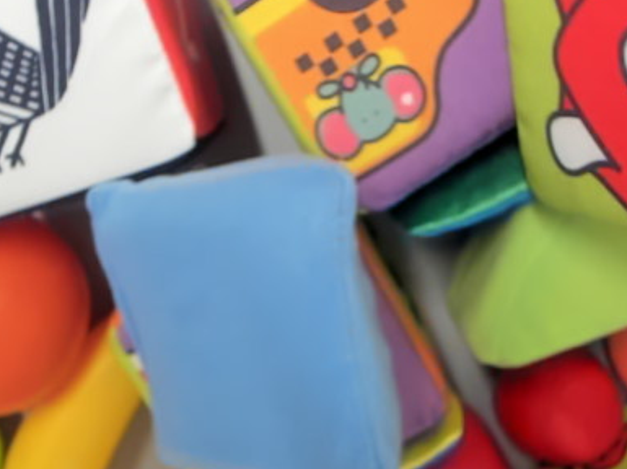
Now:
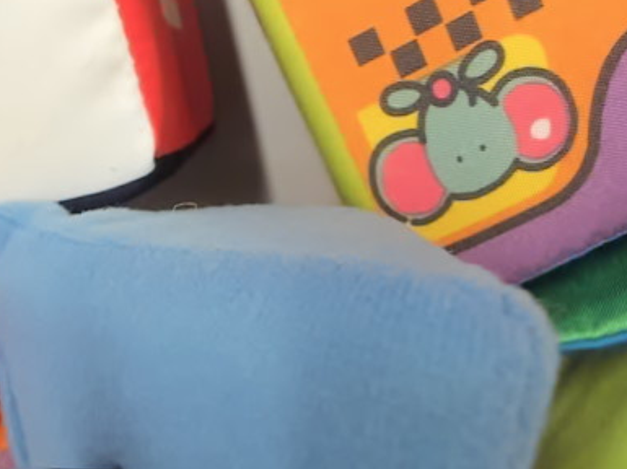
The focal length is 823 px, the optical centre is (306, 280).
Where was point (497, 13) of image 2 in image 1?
[373, 37]
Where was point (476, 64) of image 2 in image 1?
[366, 66]
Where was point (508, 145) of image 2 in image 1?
[390, 109]
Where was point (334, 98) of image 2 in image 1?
[290, 93]
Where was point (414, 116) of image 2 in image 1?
[336, 98]
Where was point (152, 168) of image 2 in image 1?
[193, 145]
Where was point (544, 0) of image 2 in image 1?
[398, 27]
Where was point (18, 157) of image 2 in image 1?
[116, 145]
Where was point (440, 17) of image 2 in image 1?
[342, 42]
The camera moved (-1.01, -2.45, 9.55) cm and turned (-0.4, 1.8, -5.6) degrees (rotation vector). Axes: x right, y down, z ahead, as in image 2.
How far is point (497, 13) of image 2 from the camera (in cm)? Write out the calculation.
Match in image 1: (373, 37)
Lens distortion: small
Corrected for the turn = (373, 37) rotated by (0.4, -1.8, 5.6) degrees = (371, 38)
Shift in x = 371 - 497 = -126 px
Pixels from centre = 371 - 306 = 65 px
Depth = (focal length × move right - pixels from centre × move ahead) / shift = (823 × (-1.01) - 65 × 9.55) / (-126) = (-831.23 - 620.75) / (-126) = -1451.98 / (-126) = 11.5 cm
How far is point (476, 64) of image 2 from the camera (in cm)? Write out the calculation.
Match in image 1: (366, 66)
Lens distortion: small
Corrected for the turn = (366, 66) rotated by (0.4, -1.8, 5.6) degrees = (361, 66)
Shift in x = 361 - 476 = -115 px
Pixels from centre = 361 - 306 = 55 px
Depth = (focal length × move right - pixels from centre × move ahead) / shift = (823 × (-1.01) - 55 × 9.55) / (-115) = (-831.23 - 525.25) / (-115) = -1356.48 / (-115) = 11.8 cm
